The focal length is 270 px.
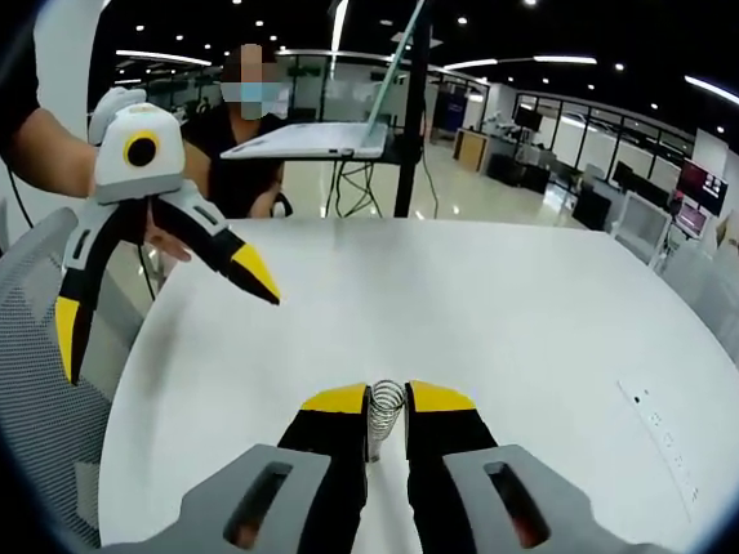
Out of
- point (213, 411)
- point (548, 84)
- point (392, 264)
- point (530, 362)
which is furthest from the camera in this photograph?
point (548, 84)

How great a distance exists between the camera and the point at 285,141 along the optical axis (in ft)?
1.410

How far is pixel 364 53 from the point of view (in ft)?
14.363

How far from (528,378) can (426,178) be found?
3.975m

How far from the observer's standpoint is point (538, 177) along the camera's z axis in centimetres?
433.5

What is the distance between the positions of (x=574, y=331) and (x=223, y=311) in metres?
0.463

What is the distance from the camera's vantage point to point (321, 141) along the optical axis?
16.21 inches

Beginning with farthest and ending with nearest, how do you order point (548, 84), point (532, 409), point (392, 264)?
point (548, 84)
point (392, 264)
point (532, 409)

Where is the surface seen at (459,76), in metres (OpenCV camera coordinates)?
(2.020, -4.538, 4.741)

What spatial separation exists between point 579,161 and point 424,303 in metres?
6.280

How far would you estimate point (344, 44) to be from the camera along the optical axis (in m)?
4.227

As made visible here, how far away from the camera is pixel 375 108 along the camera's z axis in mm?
315

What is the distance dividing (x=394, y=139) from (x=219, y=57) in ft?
20.668

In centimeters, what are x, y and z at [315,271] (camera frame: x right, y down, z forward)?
(-7.4, -0.8, 36.9)

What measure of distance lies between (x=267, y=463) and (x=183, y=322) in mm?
279

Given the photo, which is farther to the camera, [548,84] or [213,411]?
[548,84]

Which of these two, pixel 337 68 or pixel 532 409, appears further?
pixel 337 68

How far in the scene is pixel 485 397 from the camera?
22.7cm

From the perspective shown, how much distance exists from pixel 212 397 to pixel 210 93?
20.810 ft

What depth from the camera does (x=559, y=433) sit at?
185mm

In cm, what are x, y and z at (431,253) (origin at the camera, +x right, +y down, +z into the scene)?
(10.1, -3.9, 44.0)

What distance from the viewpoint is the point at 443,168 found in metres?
4.504
